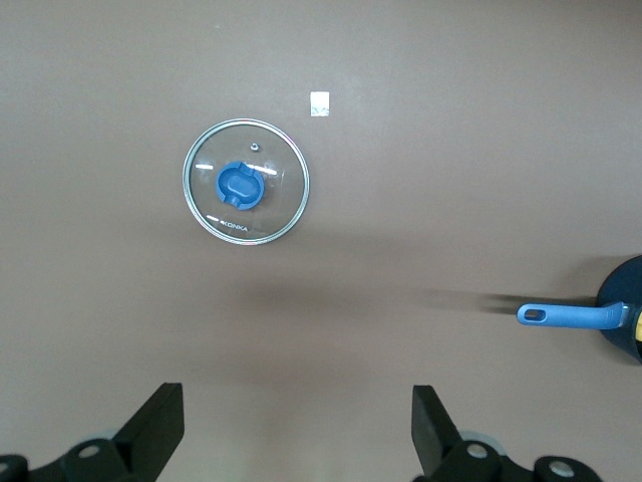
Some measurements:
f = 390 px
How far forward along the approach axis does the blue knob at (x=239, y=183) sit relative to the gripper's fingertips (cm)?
35.4 cm
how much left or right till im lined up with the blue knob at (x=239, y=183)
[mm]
101 mm to the left
